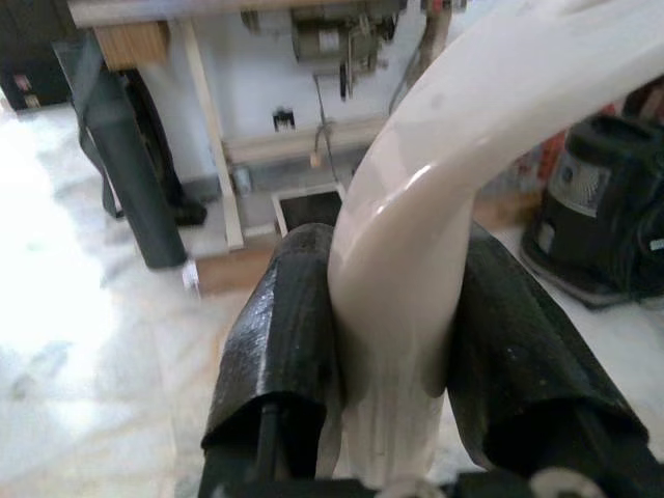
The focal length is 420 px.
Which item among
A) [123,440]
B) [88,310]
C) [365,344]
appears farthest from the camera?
[88,310]

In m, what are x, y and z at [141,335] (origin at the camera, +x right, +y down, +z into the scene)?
(-0.484, 0.234, 1.052)

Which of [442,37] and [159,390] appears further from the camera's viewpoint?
[442,37]

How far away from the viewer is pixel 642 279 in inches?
37.32

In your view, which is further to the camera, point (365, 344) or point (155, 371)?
point (155, 371)

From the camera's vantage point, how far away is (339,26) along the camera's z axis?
1194 mm

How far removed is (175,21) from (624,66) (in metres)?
1.19

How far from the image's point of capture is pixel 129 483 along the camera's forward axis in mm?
786

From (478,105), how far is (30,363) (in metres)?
1.23

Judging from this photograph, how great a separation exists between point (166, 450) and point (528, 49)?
3.090 feet

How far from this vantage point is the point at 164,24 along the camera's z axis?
0.92 metres

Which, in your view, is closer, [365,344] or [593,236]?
[365,344]

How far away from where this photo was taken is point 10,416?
896 mm

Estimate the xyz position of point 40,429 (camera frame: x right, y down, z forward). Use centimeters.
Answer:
(-61.2, 39.0, 87.2)

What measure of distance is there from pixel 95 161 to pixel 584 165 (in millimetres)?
1207

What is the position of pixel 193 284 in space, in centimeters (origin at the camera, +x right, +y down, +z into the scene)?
(-37.8, 11.3, 112.6)

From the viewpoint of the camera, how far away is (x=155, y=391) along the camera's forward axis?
921mm

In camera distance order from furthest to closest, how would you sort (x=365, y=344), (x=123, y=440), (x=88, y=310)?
(x=88, y=310)
(x=123, y=440)
(x=365, y=344)

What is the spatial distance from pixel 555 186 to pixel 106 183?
1.18 metres

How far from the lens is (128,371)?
0.97 meters

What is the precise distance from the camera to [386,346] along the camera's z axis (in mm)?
68

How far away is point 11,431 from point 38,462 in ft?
0.36

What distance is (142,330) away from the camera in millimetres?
1064
